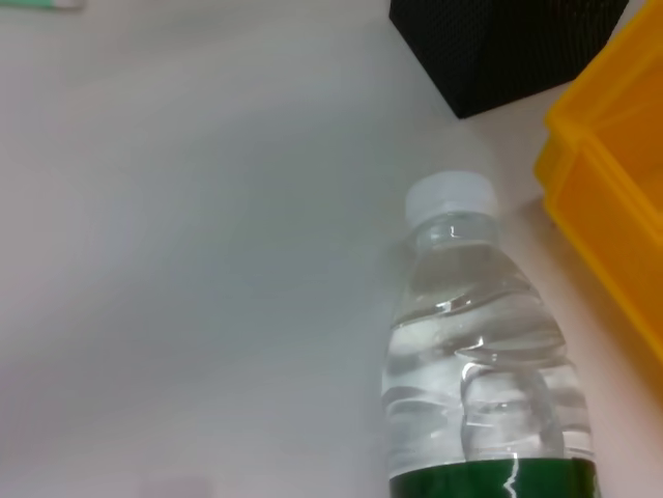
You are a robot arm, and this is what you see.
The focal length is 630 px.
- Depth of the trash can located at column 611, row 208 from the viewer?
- 19.7cm from the camera.
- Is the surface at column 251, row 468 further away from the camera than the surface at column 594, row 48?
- Nope.
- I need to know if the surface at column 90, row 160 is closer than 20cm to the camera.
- Nope.
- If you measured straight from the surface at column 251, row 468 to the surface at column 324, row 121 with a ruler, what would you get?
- It comes to 14.8cm.
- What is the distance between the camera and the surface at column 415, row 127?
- That's 27.8cm.
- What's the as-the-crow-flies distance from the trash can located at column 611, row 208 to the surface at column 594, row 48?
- 11.1cm
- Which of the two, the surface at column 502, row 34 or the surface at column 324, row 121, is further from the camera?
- The surface at column 324, row 121, it's more distant.
